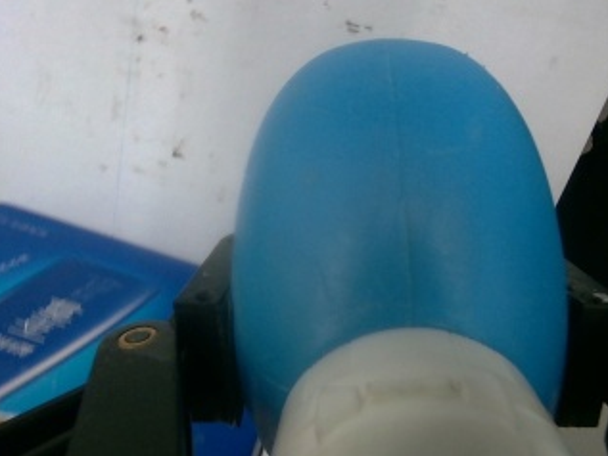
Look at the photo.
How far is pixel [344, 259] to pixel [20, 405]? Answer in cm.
Approximately 17.9 cm
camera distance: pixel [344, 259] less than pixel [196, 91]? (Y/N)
Y
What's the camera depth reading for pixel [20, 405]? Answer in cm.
Approximately 17.8 cm
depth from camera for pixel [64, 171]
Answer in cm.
Approximately 31.7 cm
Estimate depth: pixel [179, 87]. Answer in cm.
Approximately 28.3 cm
